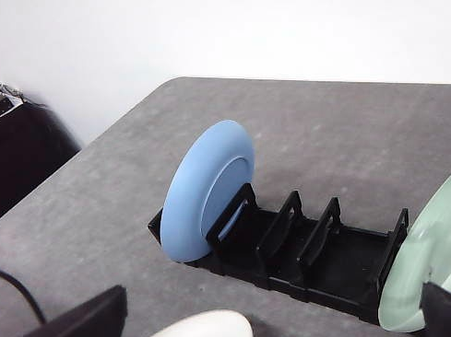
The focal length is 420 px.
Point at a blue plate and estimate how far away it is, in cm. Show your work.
Location: (216, 166)
Edge pixels: (167, 254), (242, 126)
Apparent size = sqrt((242 - 167)^2 + (254 - 126)^2) = 148 px
Actual size ≈ 18.4 cm
Distance = focal length * actual size / apparent size = 420 * 18.4 / 148 = 52.2 cm
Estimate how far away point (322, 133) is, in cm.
74.5
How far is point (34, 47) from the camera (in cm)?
140.9
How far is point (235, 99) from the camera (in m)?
0.931
